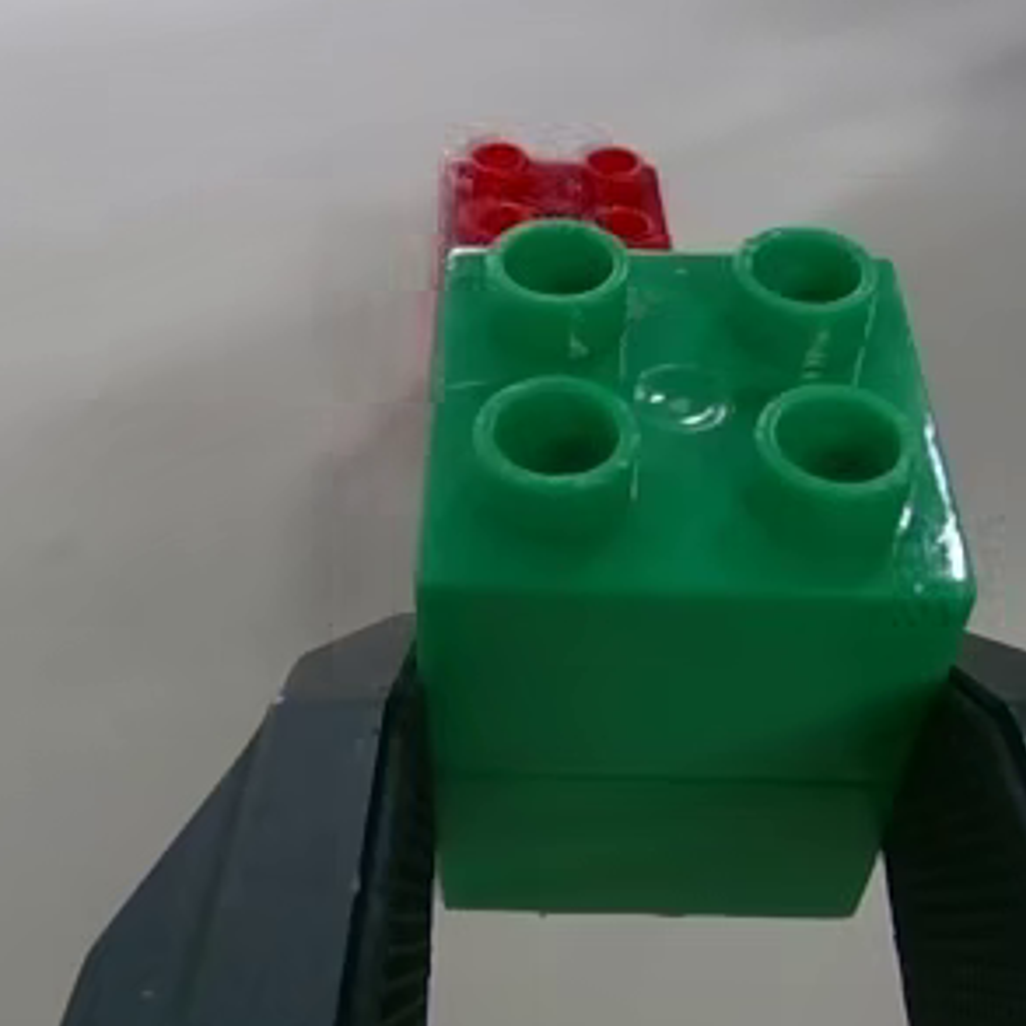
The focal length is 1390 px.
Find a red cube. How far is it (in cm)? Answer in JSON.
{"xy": [558, 190], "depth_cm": 21.4}
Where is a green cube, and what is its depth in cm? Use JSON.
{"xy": [681, 555], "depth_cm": 8.3}
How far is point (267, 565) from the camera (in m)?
0.183
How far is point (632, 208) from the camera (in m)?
0.204
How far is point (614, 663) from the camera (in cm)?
8.6
